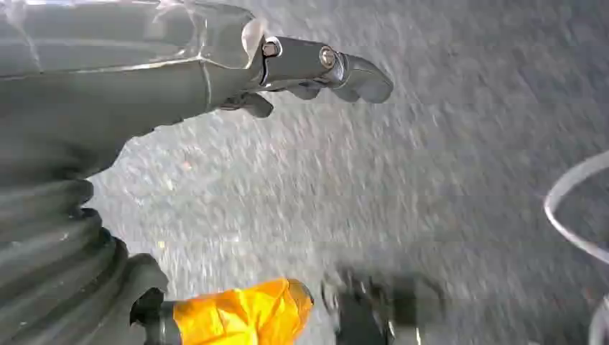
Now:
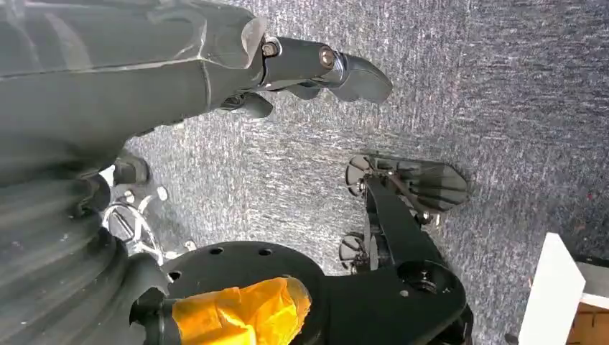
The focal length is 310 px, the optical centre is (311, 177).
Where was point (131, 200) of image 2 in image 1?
hidden
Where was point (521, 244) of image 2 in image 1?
out of view
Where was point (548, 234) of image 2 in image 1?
out of view
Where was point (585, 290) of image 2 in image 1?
out of view
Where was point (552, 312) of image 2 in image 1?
out of view
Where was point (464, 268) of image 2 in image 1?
out of view
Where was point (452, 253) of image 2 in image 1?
out of view
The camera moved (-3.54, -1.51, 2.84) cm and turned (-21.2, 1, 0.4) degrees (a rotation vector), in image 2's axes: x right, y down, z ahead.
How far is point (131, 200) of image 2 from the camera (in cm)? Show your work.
Same point in image 1: hidden, so can't triangulate
Depth by eye ≈ 116.4 cm
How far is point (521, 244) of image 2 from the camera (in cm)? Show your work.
Same point in image 1: out of view, so can't triangulate
Depth by eye ≈ 57.4 cm
